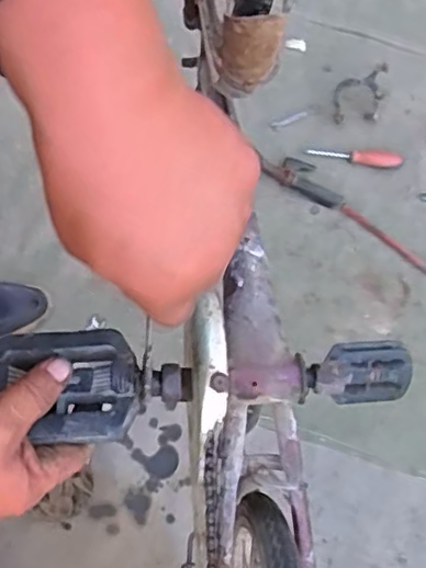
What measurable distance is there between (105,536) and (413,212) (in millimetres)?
824

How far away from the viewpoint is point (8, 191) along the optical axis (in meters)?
1.260

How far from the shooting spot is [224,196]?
0.942 ft

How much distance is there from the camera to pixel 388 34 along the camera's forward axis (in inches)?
56.41

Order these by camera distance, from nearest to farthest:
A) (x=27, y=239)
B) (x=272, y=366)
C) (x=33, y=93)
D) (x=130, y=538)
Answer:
(x=33, y=93), (x=272, y=366), (x=130, y=538), (x=27, y=239)

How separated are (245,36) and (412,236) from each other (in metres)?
0.824

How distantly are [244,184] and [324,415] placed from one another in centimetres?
91.0

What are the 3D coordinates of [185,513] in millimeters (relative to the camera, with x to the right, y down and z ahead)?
(-47, 390, 1093)

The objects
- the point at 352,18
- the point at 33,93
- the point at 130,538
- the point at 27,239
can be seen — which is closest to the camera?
the point at 33,93

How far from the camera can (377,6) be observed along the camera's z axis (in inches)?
57.20

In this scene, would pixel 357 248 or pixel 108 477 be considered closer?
pixel 108 477

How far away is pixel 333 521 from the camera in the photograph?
3.585ft

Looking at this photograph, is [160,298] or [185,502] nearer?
[160,298]

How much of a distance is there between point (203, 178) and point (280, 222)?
1023 millimetres

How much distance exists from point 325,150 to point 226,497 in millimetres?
923

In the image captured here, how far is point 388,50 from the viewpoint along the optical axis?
4.621 ft

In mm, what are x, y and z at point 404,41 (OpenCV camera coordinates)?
(395, -501, 1425)

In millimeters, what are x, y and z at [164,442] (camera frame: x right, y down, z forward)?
(-86, 281, 1144)

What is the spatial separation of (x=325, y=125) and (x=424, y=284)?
374 mm

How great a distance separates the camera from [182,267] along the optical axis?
28.2cm

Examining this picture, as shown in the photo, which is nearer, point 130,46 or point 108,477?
point 130,46

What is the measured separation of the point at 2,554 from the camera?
3.370 feet

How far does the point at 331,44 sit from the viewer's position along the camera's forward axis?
140.9 centimetres
